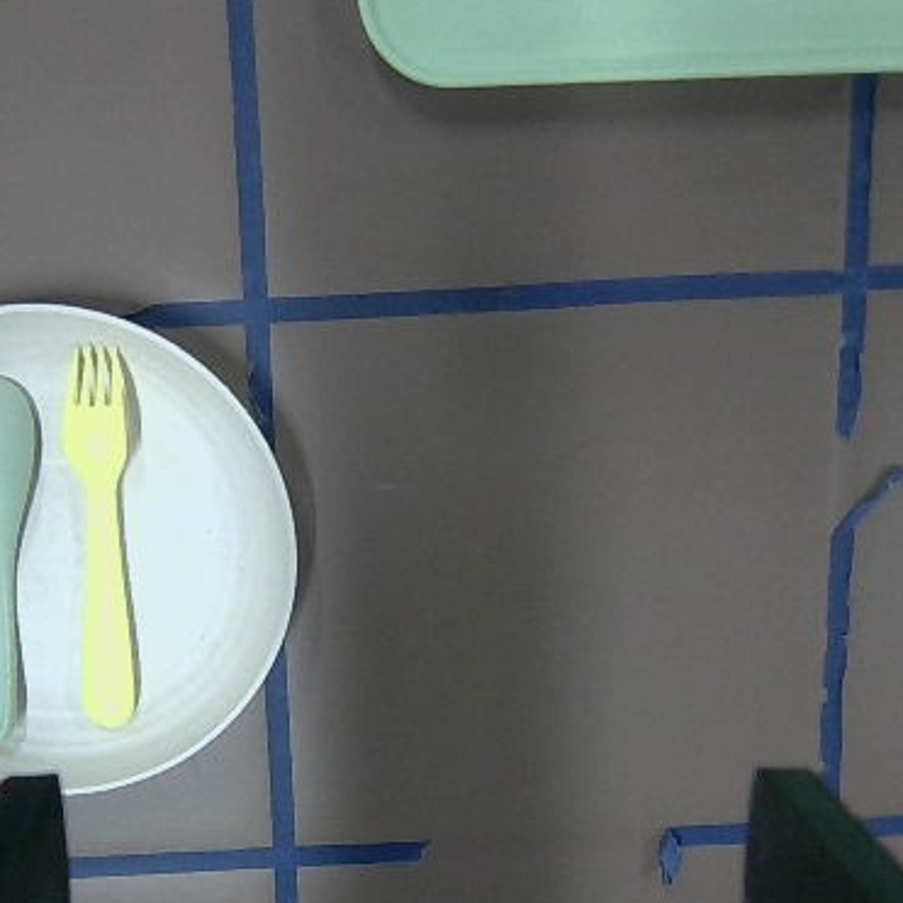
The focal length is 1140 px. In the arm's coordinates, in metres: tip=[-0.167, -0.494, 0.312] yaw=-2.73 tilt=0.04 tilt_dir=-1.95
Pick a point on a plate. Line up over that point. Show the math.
Plate: pixel (193, 553)
Going straight down, the gripper lands at: (346, 480)
Offset right in the picture ≈ -0.064 m
Offset up in the picture ≈ -0.029 m
Picture right, in the arm's axes = (cos(yaw), sin(yaw)) = (cos(-2.73), sin(-2.73)) = (-0.916, -0.400)
Picture up, in the arm's axes = (-sin(yaw), cos(yaw)) = (0.400, -0.916)
Move = offset right × picture right + offset up × picture up = -0.064 × (-0.916, -0.400) + (-0.029) × (0.400, -0.916) = (0.047, 0.052) m
Target = tip + move = (-0.167, -0.494) + (0.047, 0.052) = (-0.120, -0.442) m
Length of the move = √(0.047² + 0.052²) = 0.070 m
Lined up before moving (within 0.02 m)? 0.070 ≥ 0.02, so no
